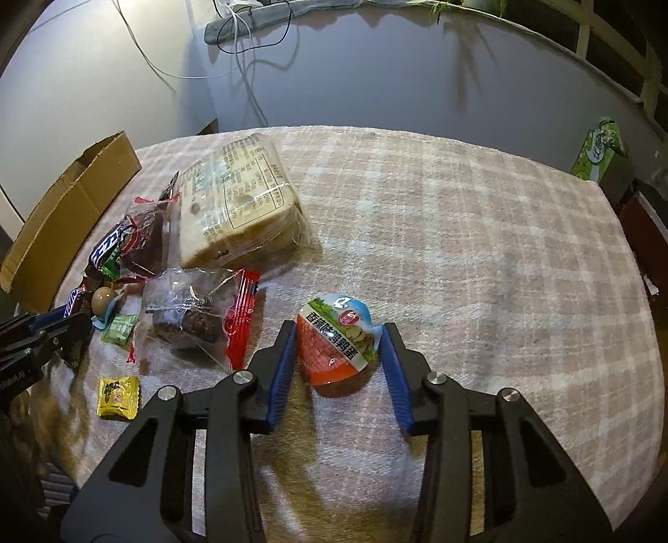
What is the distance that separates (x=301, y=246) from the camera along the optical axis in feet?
0.53

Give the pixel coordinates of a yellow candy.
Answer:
(117, 397)

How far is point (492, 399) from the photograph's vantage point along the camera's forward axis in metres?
0.06

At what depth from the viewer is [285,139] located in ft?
0.81

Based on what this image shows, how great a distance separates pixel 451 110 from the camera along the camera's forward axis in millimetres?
514

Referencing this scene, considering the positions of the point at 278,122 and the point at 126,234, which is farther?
the point at 278,122

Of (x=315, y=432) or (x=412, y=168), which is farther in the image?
(x=412, y=168)

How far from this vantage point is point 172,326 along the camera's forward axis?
105 mm

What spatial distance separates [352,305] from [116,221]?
0.27m

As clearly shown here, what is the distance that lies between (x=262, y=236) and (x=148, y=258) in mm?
88

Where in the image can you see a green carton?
(597,154)

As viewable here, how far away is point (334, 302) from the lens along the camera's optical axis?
12.1cm

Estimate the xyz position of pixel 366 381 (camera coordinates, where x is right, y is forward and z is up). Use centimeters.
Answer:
(1.4, 11.0, -5.4)

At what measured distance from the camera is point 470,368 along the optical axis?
0.11 m

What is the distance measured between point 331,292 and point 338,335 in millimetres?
36

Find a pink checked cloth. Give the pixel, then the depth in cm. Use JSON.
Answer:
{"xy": [480, 250], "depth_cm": 15.0}

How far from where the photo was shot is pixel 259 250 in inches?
5.64

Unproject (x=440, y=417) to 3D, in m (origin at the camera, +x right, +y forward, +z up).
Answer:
(0.029, 0.058, -0.042)

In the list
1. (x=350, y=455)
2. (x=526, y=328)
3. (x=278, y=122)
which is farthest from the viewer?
(x=278, y=122)

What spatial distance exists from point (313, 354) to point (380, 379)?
3.3cm
